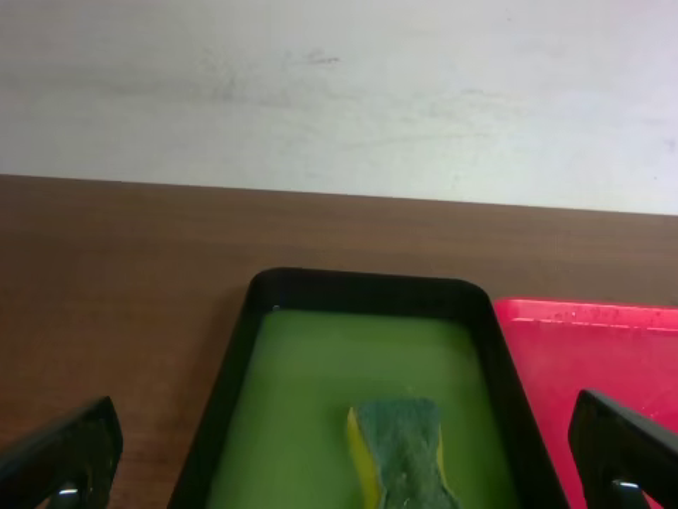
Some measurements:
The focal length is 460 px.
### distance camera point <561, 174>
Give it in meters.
0.609m.

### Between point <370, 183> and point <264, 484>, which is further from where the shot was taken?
Point <370, 183>.

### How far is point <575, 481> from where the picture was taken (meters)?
0.264m.

